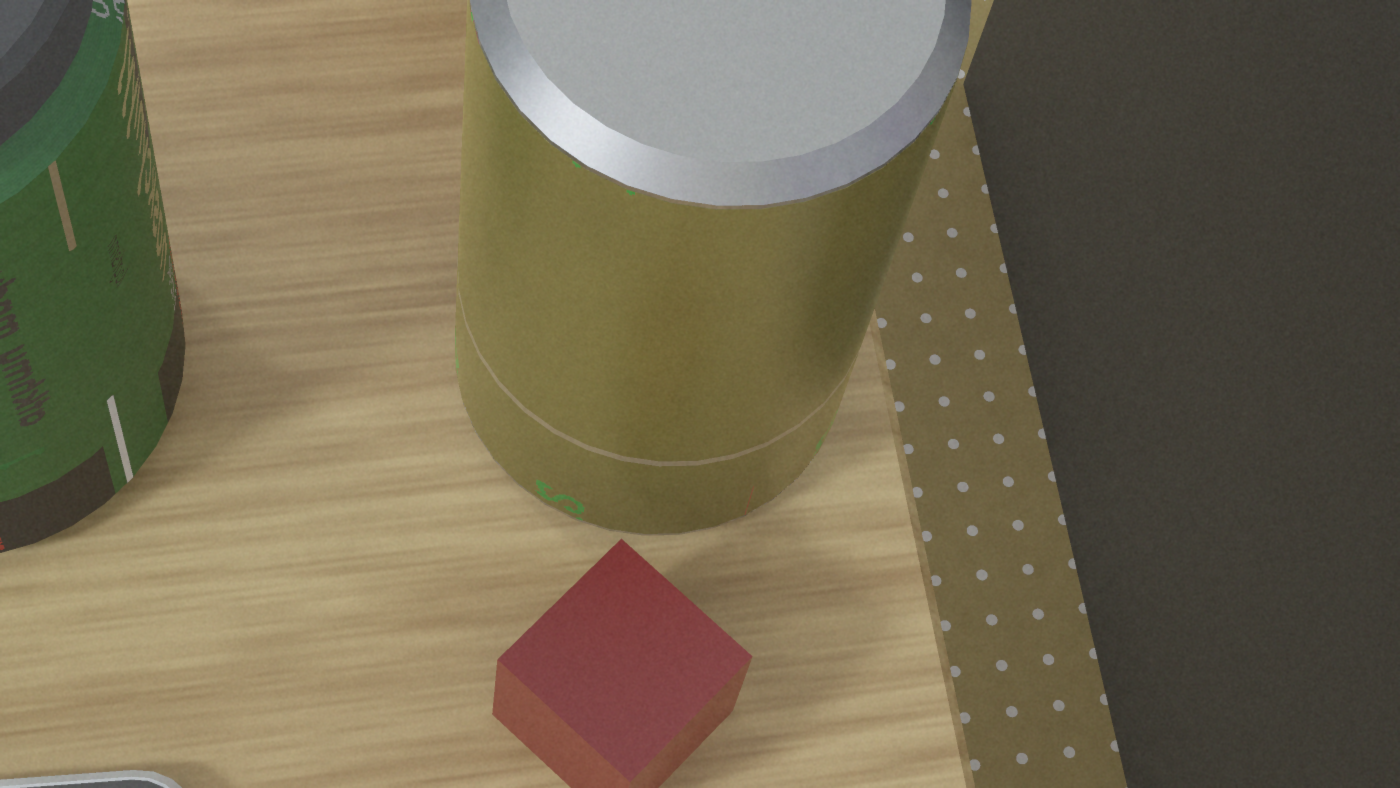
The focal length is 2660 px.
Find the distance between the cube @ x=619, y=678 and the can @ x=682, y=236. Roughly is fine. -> 9 cm.
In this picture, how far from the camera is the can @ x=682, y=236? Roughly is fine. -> 34 cm.
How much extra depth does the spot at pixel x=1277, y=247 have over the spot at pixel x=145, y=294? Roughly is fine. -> 69 cm.
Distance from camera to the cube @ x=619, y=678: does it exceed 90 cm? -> No.
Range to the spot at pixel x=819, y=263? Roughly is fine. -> 36 cm.
